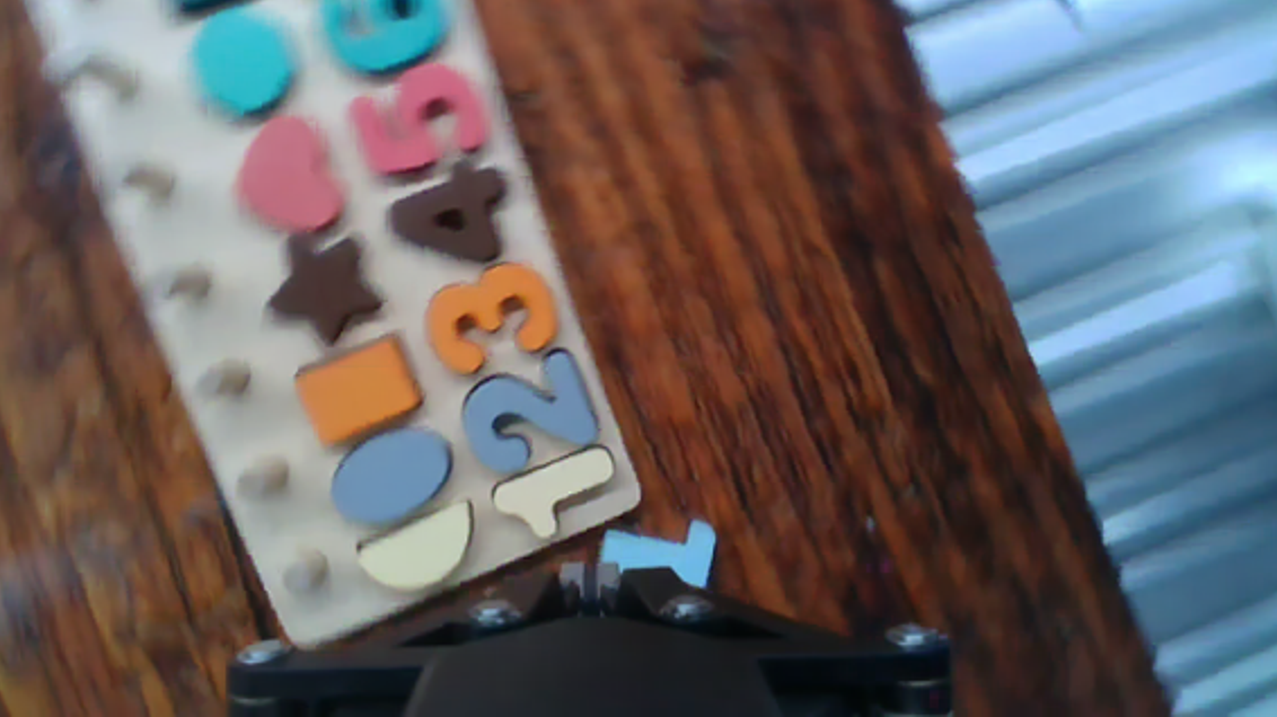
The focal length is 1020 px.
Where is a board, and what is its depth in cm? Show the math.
Pixel: (156, 264)
Opposite edges: (137, 284), (516, 145)
Span in the image = sqrt((516 - 137)^2 + (284 - 145)^2) = 404 px
True span ≈ 13.8 cm
Depth = focal length * true span / span in the image = 1020 * 13.8 / 404 = 34.8 cm
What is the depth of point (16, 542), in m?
0.383
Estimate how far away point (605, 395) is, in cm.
38.7
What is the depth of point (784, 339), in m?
0.394
